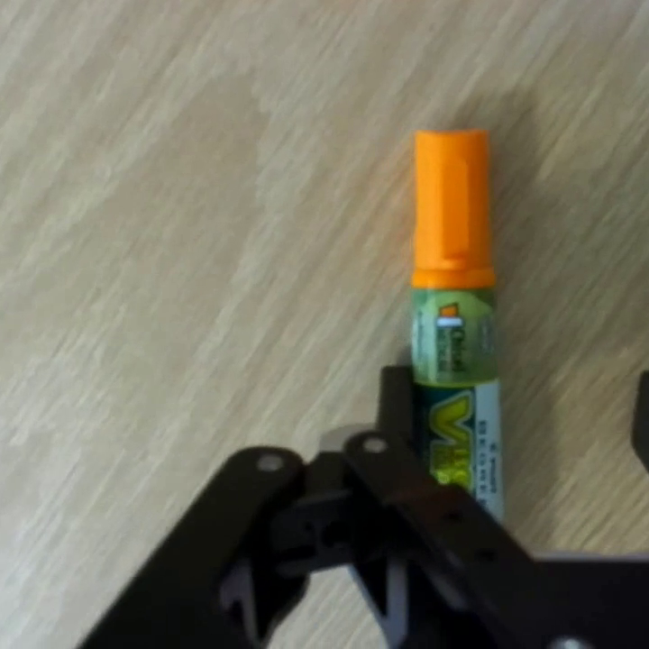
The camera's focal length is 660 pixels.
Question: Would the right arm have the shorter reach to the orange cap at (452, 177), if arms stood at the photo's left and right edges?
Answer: Yes

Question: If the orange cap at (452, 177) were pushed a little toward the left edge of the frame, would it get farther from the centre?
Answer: No

